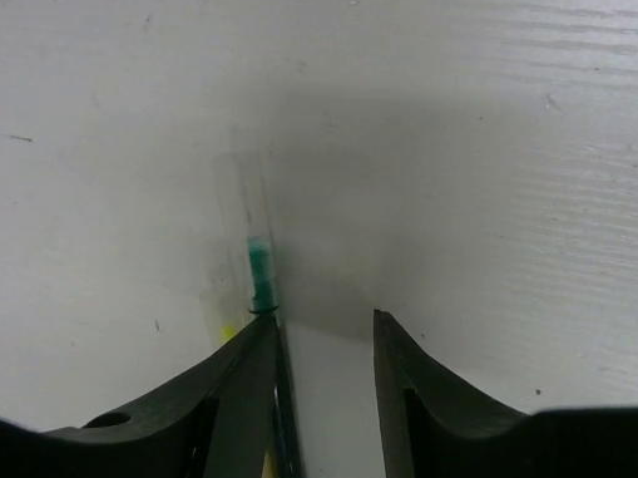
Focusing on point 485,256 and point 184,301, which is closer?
point 485,256

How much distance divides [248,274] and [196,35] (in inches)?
2.93

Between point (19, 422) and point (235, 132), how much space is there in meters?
0.171

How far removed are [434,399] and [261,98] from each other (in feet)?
0.337

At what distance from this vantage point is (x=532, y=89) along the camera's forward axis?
12.5cm

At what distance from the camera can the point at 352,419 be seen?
0.545ft

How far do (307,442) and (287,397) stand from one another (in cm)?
2.0

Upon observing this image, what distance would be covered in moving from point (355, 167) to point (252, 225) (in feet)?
0.127

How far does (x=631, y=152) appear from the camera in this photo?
4.75 inches

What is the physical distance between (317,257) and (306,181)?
0.024m

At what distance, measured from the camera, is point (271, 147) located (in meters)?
0.151

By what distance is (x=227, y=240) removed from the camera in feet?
0.538

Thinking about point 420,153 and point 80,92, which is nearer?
point 420,153

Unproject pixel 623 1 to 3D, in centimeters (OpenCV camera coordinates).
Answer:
(7.2, -5.6, 11.4)

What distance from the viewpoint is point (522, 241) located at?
0.441 feet

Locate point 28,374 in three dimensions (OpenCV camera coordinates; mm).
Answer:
(-123, 57, 212)

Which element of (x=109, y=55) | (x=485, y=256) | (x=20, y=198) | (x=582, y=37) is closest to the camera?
(x=582, y=37)

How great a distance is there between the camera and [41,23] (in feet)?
0.546

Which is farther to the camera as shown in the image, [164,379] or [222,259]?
[164,379]

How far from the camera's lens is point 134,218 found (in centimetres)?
17.4

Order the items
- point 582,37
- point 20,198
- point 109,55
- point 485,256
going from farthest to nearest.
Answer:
point 20,198
point 109,55
point 485,256
point 582,37

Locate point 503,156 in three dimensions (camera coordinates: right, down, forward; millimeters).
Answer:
(49, -22, 131)

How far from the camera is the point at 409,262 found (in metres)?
0.146
